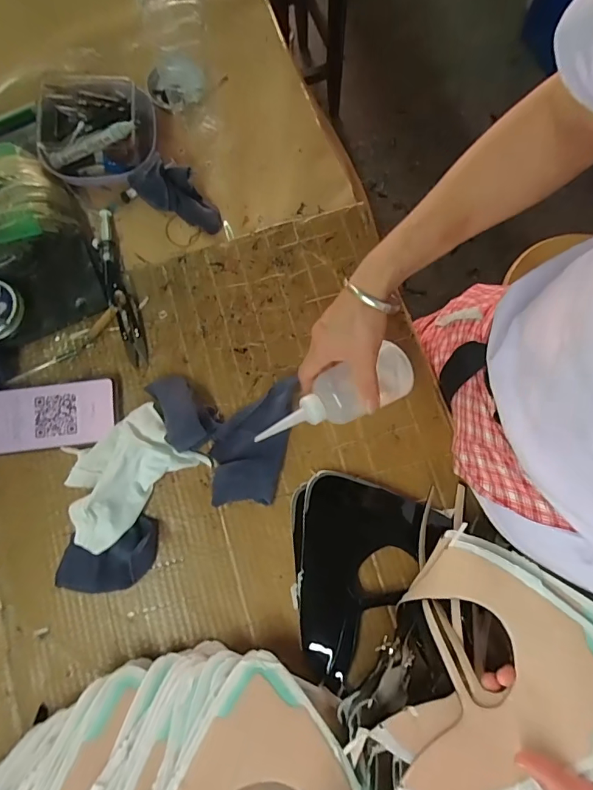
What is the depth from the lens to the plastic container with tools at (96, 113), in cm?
53.4
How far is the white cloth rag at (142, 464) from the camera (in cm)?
47.2
